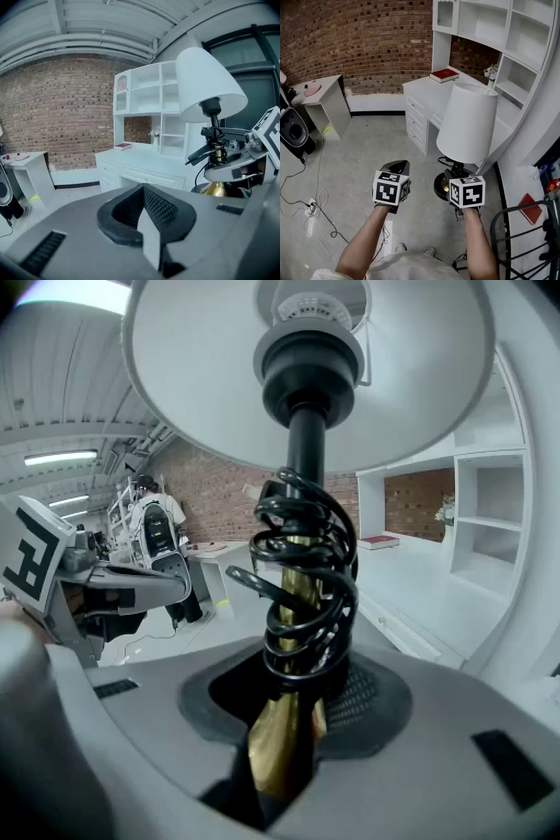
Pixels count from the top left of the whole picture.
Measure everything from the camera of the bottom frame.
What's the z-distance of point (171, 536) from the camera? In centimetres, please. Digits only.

153.7

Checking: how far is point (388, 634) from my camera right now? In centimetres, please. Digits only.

46.6

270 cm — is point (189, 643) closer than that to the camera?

yep

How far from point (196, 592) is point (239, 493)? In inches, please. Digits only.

53.9

